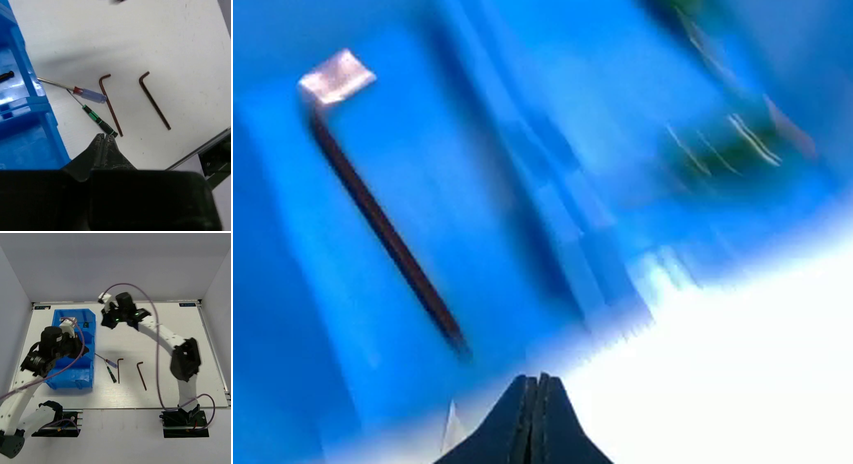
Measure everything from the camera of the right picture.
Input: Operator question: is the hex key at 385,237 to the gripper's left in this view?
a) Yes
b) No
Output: a)
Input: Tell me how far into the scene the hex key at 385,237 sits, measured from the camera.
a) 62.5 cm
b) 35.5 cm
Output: b)
